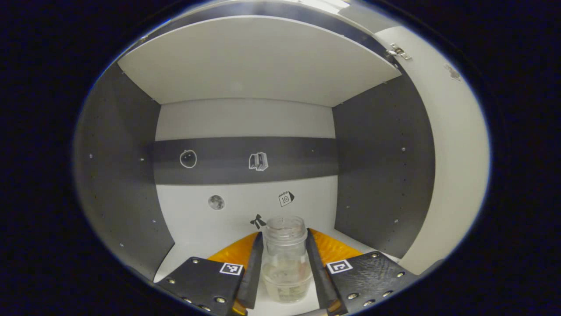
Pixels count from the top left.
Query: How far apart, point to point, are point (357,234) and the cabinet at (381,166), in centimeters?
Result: About 22.5 cm
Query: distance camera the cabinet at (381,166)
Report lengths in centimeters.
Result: About 24.6 cm
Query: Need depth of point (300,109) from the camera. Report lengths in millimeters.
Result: About 365 mm
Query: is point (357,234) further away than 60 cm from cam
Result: No
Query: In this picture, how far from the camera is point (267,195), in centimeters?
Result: About 32.9 cm
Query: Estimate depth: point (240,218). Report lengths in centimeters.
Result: About 30.8 cm
